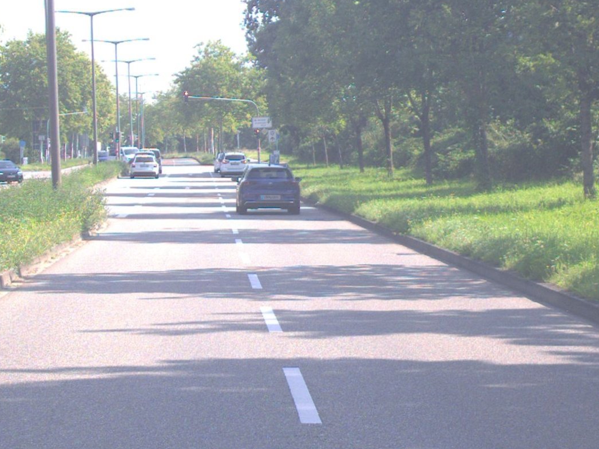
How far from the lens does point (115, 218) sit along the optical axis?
43.6m

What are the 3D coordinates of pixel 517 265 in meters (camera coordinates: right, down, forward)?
(2.76, 0.52, 25.00)

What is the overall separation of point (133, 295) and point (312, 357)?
672cm

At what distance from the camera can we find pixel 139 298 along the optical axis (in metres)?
21.4

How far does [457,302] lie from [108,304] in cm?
370

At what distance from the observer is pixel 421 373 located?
45.9 ft

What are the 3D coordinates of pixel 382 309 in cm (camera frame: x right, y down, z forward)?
(84, 86, 1994)

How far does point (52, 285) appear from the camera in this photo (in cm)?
2348

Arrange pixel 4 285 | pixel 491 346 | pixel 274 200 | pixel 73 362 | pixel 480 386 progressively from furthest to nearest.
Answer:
pixel 274 200
pixel 4 285
pixel 491 346
pixel 73 362
pixel 480 386

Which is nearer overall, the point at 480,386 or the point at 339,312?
the point at 480,386

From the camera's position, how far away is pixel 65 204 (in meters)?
35.2

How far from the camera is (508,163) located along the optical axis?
67.9 metres

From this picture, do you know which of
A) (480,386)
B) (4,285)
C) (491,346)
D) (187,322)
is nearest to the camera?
(480,386)

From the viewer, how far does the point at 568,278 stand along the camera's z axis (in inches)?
855

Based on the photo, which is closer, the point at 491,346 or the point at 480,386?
the point at 480,386

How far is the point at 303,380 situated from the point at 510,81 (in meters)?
42.1

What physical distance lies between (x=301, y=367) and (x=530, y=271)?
32.5 ft

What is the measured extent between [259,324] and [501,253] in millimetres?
9349

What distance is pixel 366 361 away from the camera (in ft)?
48.9

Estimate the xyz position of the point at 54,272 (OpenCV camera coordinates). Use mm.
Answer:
(-3285, 642, 26156)

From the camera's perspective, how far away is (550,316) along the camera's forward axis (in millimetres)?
19322

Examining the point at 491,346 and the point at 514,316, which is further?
the point at 514,316

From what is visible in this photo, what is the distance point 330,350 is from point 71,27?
109 ft
